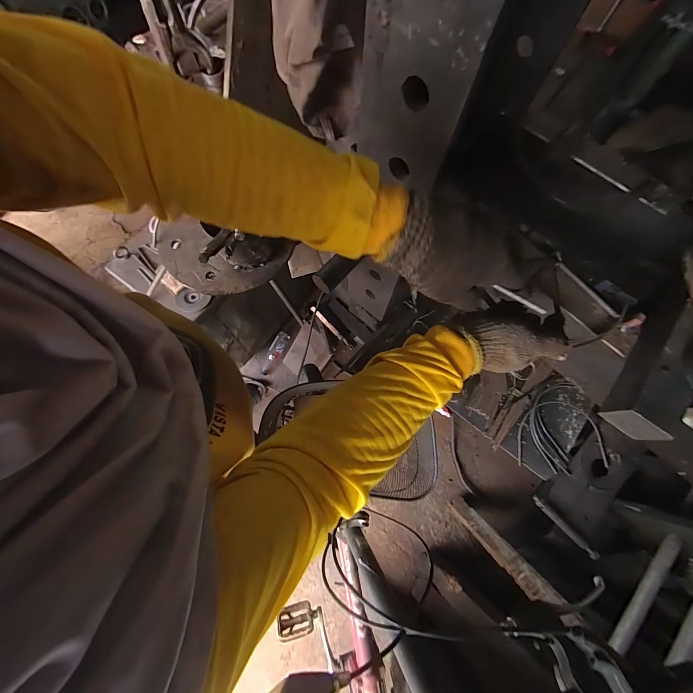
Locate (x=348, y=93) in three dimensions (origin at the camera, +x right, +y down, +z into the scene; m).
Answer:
(0.003, -0.339, 0.429)

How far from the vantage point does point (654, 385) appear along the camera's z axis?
1.137ft

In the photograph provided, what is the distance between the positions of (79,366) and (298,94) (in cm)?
42.3

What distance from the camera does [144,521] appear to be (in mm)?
163

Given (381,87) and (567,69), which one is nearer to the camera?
(381,87)

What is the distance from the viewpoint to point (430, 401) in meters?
0.33

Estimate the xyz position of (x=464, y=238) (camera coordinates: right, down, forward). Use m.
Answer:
(0.098, -0.089, 0.265)

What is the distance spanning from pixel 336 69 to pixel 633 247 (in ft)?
1.84

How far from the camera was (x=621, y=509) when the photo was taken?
734 mm

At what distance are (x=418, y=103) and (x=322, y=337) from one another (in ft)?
2.83

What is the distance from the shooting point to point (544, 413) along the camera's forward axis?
3.077ft

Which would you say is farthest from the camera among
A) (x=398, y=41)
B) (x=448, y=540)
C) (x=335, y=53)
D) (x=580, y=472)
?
(x=448, y=540)

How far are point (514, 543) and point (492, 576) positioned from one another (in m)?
0.13

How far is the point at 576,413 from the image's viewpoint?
3.059 ft

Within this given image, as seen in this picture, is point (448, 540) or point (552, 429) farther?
point (448, 540)

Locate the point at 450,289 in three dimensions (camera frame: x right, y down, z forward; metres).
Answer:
(0.096, -0.053, 0.295)

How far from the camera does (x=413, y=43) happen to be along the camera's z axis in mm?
290

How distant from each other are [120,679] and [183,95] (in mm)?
319

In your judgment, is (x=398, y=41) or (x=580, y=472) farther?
(x=580, y=472)

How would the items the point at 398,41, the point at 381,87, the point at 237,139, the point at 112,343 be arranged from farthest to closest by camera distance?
the point at 381,87 → the point at 398,41 → the point at 237,139 → the point at 112,343

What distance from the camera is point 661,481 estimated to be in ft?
2.79

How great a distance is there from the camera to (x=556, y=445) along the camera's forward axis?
91.5 centimetres

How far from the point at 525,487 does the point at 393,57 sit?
4.452ft
